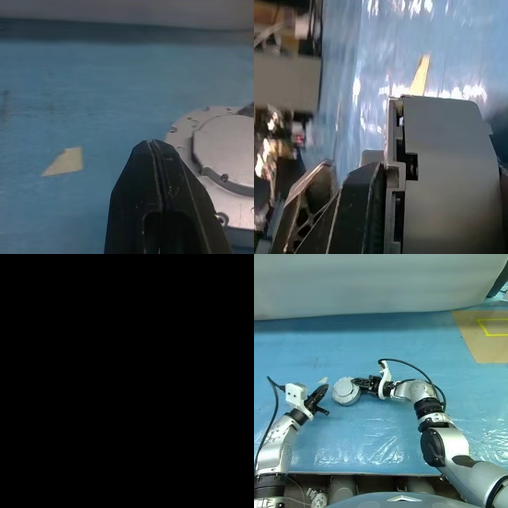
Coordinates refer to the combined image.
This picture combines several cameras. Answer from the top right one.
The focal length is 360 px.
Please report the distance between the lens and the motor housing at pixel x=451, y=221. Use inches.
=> 3.1 in
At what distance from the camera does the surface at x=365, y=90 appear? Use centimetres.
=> 35.4 cm
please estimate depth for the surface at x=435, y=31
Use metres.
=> 0.198 m
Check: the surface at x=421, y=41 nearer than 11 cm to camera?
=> no
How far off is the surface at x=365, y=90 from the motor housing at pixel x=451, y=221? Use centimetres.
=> 28.3 cm
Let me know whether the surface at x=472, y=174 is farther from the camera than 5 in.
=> no
